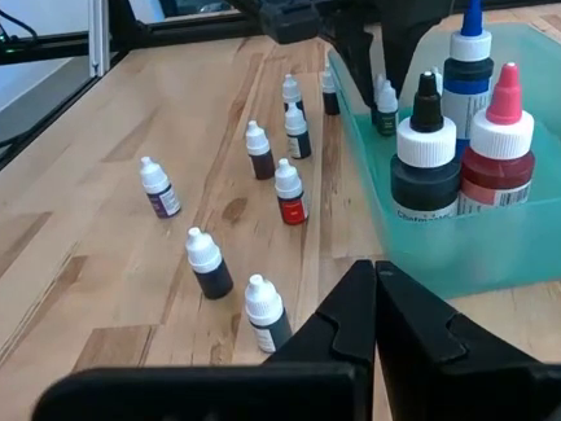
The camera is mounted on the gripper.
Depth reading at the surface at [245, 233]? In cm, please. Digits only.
30.2

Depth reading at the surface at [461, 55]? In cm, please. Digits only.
27.3

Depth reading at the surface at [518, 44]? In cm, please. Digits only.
34.8

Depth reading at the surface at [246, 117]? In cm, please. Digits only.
44.8

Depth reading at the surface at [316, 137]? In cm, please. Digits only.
39.2

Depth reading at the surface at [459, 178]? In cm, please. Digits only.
20.0

